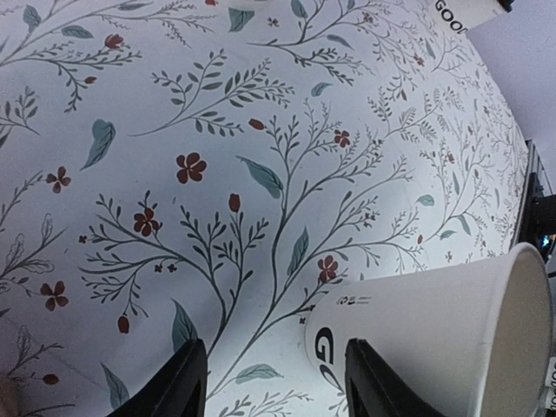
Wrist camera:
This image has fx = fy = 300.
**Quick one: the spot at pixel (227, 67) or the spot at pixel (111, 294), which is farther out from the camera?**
The spot at pixel (227, 67).

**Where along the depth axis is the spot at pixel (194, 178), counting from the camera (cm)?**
14.7 centimetres.

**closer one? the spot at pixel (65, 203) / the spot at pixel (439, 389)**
The spot at pixel (439, 389).

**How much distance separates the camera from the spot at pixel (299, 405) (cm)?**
14.4 centimetres.

